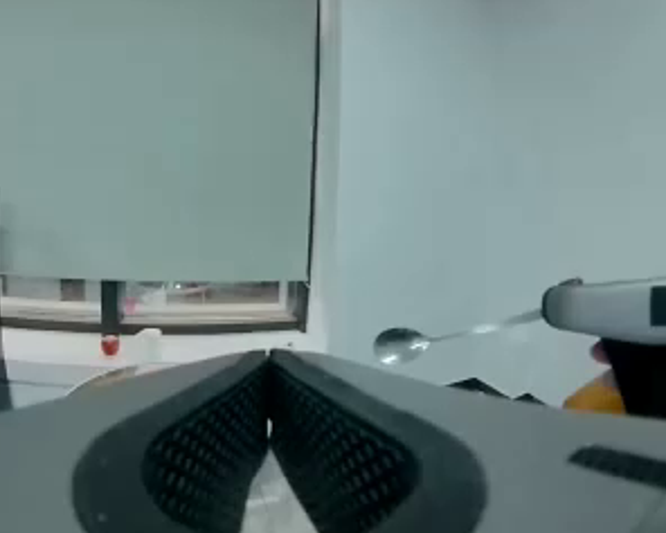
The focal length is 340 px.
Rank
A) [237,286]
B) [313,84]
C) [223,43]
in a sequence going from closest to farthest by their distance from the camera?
[223,43] < [313,84] < [237,286]

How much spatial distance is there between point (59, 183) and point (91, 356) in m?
0.728

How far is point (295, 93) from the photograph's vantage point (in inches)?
55.81

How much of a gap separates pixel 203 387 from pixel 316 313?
1.551 metres

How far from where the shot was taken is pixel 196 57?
119.4 cm

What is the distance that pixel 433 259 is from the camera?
1.659 metres

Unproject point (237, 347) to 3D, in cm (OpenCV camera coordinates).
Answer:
(-41.7, 37.3, 150.0)

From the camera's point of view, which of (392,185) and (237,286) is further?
(237,286)

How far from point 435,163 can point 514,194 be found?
549 mm

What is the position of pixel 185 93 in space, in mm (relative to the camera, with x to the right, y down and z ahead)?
(-615, -723, 1212)

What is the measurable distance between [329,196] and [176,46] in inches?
37.61

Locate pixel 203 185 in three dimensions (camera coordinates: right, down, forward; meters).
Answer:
(-0.546, -0.334, 1.336)

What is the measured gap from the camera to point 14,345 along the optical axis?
106.4cm

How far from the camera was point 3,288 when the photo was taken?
130.4 centimetres

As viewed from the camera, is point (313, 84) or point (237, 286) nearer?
point (313, 84)

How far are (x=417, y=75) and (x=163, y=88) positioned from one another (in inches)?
46.37

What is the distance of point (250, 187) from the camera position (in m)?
1.425

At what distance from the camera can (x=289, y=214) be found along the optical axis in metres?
1.526

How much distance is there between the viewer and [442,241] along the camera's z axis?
5.462ft

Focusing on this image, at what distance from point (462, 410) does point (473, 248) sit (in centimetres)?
183.3

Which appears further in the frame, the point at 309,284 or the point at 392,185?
the point at 309,284

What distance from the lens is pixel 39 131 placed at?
988mm

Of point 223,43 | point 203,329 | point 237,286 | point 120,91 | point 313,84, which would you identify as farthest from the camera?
point 237,286
